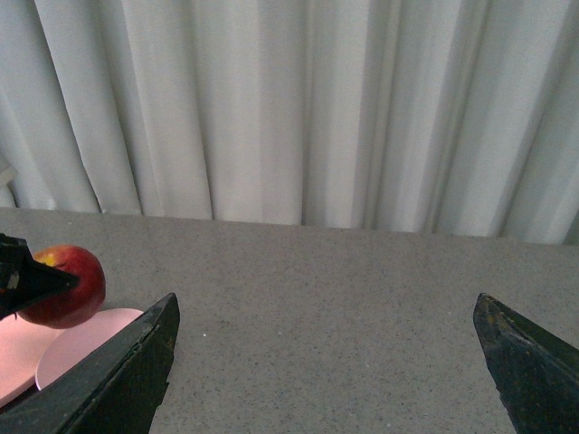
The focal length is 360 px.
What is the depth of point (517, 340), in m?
0.082
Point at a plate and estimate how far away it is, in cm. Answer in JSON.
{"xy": [81, 339], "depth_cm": 40.9}
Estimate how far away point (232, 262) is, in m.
0.587
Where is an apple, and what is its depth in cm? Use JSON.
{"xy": [73, 306], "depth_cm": 32.3}
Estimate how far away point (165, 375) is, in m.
0.091
